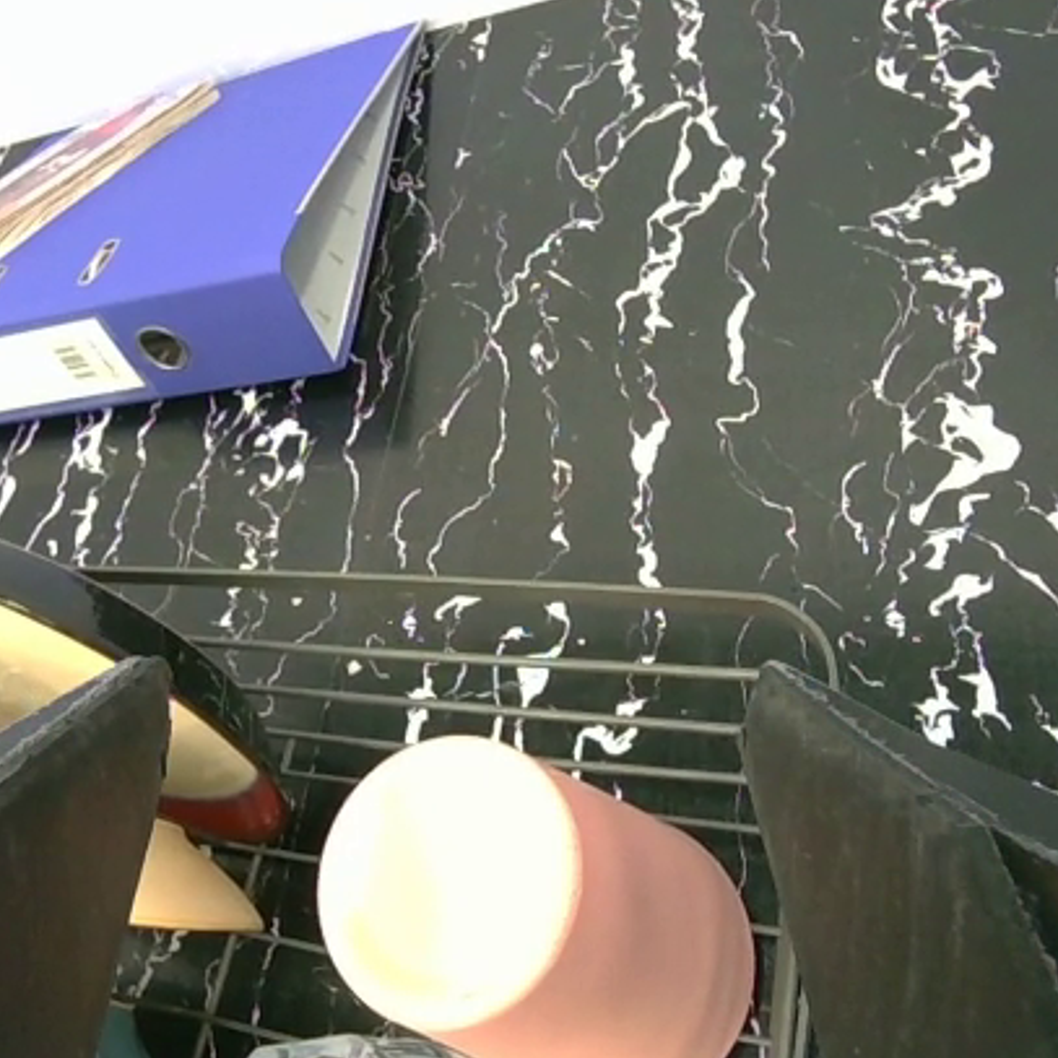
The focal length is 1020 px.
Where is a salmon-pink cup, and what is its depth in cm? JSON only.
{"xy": [513, 913], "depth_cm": 20.0}
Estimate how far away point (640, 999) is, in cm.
23.2
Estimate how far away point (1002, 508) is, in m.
0.362
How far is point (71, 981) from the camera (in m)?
0.114
